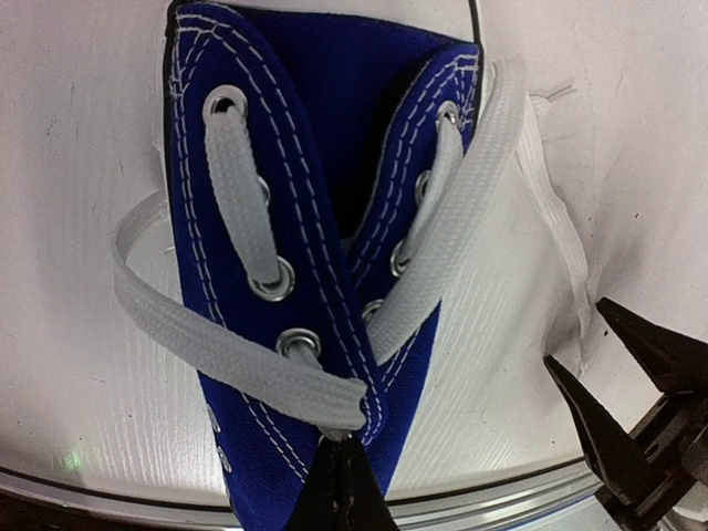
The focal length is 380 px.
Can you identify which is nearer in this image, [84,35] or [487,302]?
[84,35]

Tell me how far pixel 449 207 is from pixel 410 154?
0.55 inches

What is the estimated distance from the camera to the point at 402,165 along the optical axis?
73 mm

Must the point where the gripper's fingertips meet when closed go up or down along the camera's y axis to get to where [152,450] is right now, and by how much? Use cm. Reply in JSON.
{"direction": "down", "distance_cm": 3.7}

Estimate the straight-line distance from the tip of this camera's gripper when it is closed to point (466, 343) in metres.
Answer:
0.089

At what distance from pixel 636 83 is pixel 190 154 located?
201mm

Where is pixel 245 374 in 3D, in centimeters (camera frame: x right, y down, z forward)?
(-2.0, 2.3, 7.1)

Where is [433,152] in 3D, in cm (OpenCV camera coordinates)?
(1.8, -2.2, 7.5)

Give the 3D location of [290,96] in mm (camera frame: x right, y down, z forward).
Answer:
(-9, -28, 60)

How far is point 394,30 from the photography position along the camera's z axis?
0.215 ft

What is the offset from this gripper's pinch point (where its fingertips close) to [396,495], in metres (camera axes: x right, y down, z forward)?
(0.032, 0.095, 0.107)

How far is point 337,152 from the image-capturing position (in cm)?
7.0

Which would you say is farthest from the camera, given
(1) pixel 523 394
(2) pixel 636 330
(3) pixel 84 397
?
(1) pixel 523 394

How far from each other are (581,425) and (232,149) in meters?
0.196

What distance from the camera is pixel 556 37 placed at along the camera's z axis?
0.386 feet

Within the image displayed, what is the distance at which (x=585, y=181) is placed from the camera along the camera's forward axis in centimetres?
14.7

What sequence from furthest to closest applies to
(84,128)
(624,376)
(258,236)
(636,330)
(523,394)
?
(624,376)
(523,394)
(636,330)
(84,128)
(258,236)

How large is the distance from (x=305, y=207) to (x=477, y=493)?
255 millimetres

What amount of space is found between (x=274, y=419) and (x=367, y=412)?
22 millimetres

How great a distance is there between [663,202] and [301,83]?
227 millimetres

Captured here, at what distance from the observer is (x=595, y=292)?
0.177 m

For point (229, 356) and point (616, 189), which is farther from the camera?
point (616, 189)

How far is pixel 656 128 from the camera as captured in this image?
14.8 centimetres

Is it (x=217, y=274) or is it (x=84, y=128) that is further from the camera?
(x=84, y=128)

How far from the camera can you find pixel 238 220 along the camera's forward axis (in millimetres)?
65

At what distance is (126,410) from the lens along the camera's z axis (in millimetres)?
133

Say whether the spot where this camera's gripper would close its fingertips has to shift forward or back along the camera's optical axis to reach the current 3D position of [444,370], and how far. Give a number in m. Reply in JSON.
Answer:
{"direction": "forward", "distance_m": 0.071}
